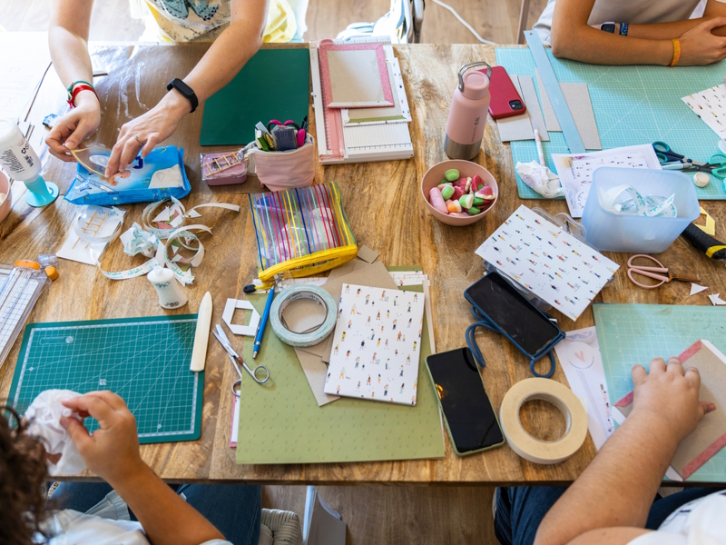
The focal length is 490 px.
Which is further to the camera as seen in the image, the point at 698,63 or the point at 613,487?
the point at 698,63

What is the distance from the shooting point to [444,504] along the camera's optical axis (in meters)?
1.65

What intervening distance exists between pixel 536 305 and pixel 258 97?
0.95 meters

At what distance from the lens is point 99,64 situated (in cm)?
150

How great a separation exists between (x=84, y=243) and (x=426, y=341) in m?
0.84

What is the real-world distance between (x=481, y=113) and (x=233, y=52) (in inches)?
27.4

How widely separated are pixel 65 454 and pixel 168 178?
665 mm

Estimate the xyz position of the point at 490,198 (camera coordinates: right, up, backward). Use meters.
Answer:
(0.30, 0.18, -1.16)

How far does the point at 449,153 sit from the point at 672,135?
61 centimetres

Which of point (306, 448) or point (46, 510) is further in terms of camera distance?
point (306, 448)

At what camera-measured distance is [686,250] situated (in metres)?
1.15

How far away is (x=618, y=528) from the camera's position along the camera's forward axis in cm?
79

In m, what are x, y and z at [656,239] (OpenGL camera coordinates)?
(0.66, 0.07, -1.10)

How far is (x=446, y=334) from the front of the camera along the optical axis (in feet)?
3.42

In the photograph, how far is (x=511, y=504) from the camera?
1.19 meters

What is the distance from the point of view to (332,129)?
134 centimetres

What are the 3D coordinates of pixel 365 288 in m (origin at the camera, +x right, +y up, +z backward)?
(0.01, -0.04, -1.09)

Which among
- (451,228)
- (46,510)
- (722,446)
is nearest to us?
(46,510)

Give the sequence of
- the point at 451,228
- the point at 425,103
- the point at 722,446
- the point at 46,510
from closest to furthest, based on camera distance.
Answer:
the point at 46,510, the point at 722,446, the point at 451,228, the point at 425,103

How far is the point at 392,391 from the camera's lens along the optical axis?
0.97m

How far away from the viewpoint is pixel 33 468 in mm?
733

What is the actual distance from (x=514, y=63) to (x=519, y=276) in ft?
2.52

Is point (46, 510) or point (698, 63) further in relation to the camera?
point (698, 63)
